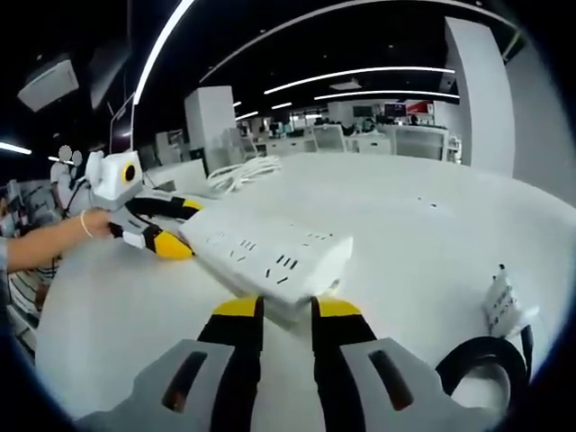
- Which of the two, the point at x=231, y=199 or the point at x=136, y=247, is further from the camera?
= point at x=231, y=199
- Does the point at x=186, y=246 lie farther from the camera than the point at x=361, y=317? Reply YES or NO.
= YES
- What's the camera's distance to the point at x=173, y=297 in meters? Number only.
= 0.150
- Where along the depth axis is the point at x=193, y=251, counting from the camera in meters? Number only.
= 0.209
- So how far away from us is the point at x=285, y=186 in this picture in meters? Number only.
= 0.438
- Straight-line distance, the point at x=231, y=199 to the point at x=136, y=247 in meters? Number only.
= 0.227
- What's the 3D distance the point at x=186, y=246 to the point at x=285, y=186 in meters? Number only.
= 0.277
